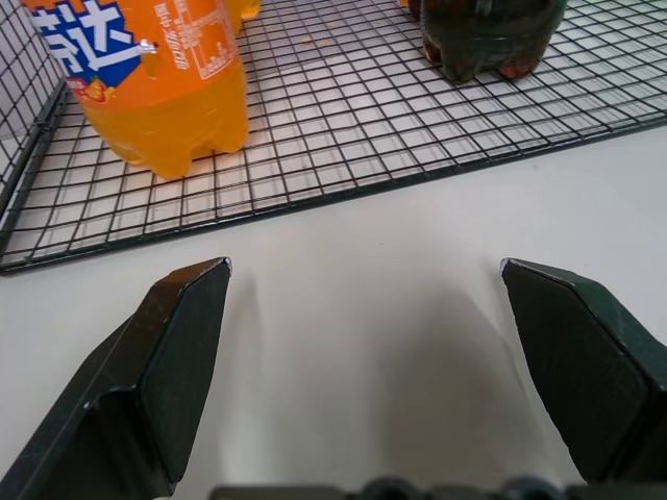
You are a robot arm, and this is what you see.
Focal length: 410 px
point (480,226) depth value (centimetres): 13.4
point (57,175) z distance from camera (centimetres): 17.6
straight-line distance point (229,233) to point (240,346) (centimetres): 4.5
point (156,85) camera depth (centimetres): 13.2
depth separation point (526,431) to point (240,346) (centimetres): 2.3
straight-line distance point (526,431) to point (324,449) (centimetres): 4.5
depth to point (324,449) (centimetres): 9.3
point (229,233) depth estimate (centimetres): 14.3
